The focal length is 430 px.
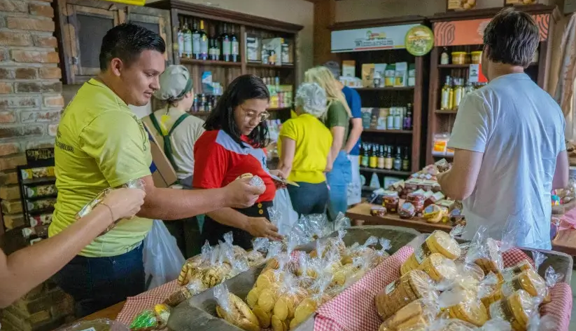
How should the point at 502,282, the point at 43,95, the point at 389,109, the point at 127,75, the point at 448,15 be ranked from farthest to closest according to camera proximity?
the point at 389,109 > the point at 448,15 > the point at 43,95 > the point at 127,75 > the point at 502,282

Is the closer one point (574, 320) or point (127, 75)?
point (127, 75)

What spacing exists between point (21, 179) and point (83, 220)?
185 cm

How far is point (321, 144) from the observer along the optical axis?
125 inches

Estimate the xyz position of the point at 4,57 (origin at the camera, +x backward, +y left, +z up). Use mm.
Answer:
(-2446, 1606, 609)

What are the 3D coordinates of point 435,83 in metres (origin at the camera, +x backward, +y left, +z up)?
(-4.72, -1.61, 0.89)

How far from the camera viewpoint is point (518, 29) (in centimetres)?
159

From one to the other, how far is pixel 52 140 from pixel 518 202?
2572mm

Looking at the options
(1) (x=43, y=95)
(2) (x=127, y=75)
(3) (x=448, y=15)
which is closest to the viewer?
(2) (x=127, y=75)

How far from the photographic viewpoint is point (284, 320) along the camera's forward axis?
1.05 meters

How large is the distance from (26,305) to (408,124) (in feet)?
13.5

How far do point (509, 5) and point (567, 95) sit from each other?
104 cm

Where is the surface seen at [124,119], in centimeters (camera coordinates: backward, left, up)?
(-133, 50, 14)

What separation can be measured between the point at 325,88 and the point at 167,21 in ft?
4.67

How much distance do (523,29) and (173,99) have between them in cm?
209

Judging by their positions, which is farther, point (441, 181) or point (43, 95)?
point (43, 95)

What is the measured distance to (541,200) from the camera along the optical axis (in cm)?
164

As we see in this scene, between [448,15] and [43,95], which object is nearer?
[43,95]

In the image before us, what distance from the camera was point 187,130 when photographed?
2.90 meters

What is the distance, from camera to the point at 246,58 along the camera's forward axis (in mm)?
4690

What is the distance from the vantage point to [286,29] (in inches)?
199

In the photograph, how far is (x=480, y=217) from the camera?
1685 mm

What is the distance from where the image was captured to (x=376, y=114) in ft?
17.4
